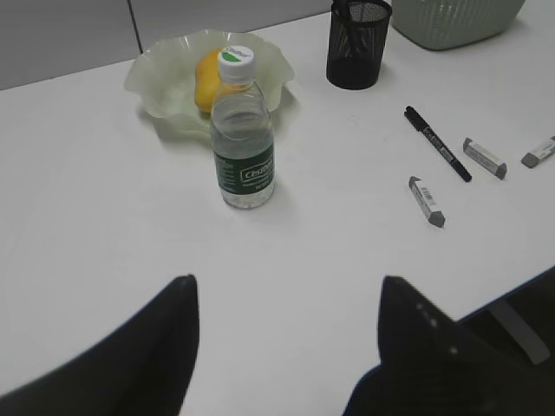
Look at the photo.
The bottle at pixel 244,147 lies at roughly forty centimetres from the camera.
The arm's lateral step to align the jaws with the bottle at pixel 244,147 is four centimetres left.
